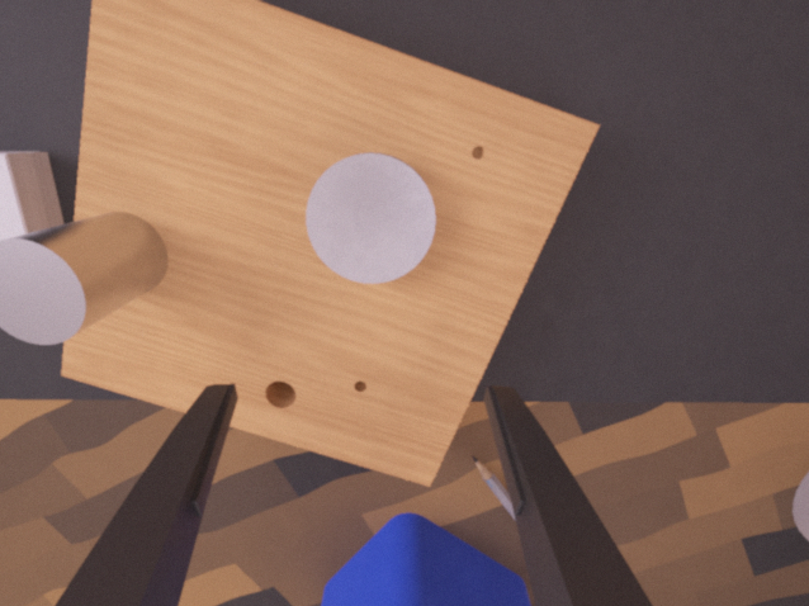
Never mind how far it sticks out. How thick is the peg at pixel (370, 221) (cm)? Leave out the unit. 5
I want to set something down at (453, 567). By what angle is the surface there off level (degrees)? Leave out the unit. 90
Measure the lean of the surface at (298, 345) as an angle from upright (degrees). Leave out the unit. 90
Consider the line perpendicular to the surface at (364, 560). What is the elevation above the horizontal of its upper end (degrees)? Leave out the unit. 0
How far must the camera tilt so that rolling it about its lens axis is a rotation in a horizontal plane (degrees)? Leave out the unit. 20
